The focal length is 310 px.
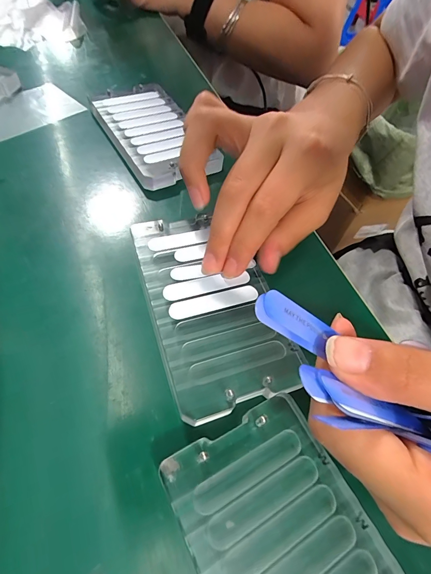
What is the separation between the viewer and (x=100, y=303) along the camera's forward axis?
0.180 metres

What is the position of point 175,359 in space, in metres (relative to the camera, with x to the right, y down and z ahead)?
(-0.020, 0.036, 0.156)

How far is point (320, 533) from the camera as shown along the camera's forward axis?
0.124 metres

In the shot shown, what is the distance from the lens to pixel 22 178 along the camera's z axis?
0.226 meters

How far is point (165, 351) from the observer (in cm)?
15.7

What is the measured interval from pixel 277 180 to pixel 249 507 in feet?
0.489

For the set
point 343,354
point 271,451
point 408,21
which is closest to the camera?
point 343,354

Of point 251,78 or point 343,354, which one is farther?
point 251,78

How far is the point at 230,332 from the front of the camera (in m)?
0.168

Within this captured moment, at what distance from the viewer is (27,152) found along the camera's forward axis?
238 mm

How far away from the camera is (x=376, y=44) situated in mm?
294

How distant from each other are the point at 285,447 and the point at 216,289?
87mm

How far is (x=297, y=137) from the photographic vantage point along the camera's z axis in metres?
0.164

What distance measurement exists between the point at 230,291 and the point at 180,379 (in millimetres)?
58

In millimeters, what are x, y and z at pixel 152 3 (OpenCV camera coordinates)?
(-82, -370, 409)

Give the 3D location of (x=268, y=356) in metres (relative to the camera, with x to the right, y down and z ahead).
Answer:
(0.028, 0.036, 0.163)

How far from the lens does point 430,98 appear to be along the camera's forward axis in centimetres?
22.3

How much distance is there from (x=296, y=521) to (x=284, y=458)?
22 millimetres

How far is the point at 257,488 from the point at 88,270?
0.146 metres

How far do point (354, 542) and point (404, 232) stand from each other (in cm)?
26.9

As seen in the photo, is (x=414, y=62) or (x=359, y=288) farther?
(x=359, y=288)

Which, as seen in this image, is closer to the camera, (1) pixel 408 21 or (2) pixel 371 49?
(1) pixel 408 21

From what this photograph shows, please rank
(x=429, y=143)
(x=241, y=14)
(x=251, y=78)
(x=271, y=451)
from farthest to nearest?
(x=251, y=78) > (x=241, y=14) > (x=429, y=143) > (x=271, y=451)
